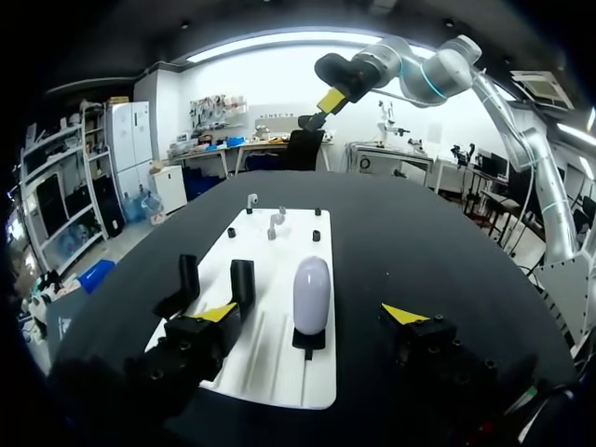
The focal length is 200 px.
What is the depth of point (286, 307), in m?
0.17
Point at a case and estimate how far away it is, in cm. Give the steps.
Pixel: (313, 291)
Endpoints: (292, 296), (330, 296)
Span in pixels = 330 - 292 = 38 px
Physical span ≈ 2.3 cm
Depth = focal length · physical span / span in pixels = 200 · 2.3 / 38 = 12.1 cm
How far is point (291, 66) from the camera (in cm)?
224.2
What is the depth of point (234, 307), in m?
0.10
